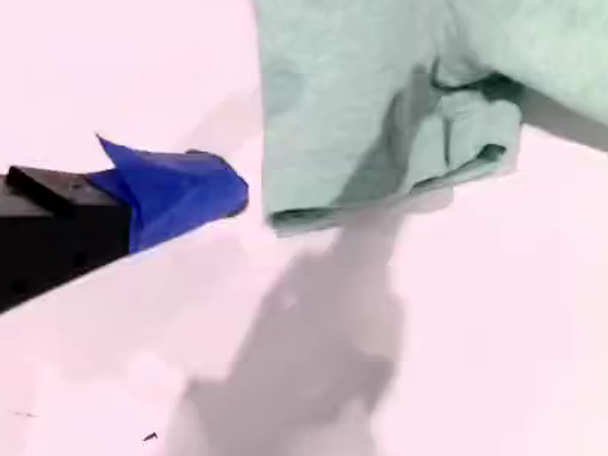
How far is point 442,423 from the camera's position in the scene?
115mm

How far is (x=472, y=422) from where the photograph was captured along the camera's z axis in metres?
0.113

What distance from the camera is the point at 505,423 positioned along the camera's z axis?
11.0cm

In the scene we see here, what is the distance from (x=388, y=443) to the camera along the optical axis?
0.120 m

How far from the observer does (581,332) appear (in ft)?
0.346

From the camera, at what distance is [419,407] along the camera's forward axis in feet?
0.388

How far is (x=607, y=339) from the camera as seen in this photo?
10.3cm
